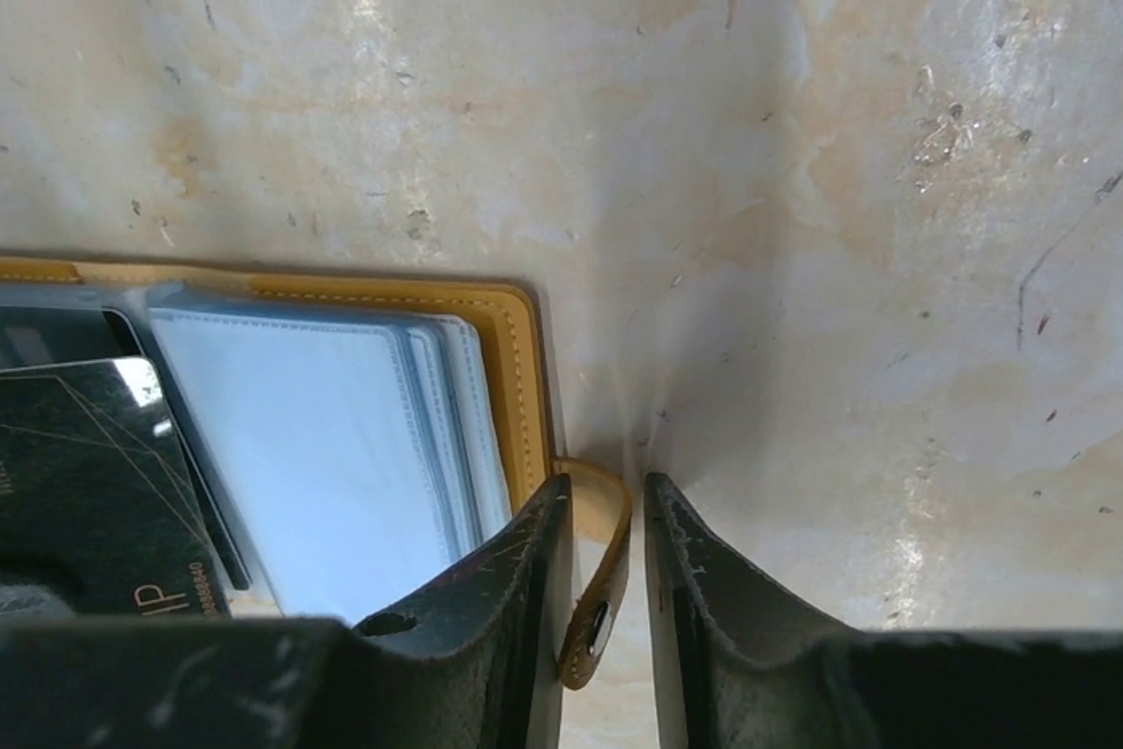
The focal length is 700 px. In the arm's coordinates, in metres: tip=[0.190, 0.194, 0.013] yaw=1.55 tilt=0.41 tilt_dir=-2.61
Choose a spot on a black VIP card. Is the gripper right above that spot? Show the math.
Black VIP card: pixel (72, 501)
Where the gripper would land: (609, 485)
Gap right in the picture ≈ -0.120 m
Gap up in the picture ≈ -0.009 m
Picture right, in the arm's axes = (cos(yaw), sin(yaw)) = (cos(1.55), sin(1.55)) = (0.021, 1.000)
Picture up, in the arm's axes = (-sin(yaw), cos(yaw)) = (-1.000, 0.021)
Move = gap right * picture right + gap up * picture up = -0.120 * (0.021, 1.000) + (-0.009) * (-1.000, 0.021) = (0.006, -0.120) m
Goal = tip + move = (0.190, 0.194) + (0.006, -0.120) = (0.196, 0.074) m
Length of the move = sqrt(0.006^2 + (-0.120)^2) = 0.120 m
Lined up (within 0.02 m)? 0.120 >= 0.02, so no
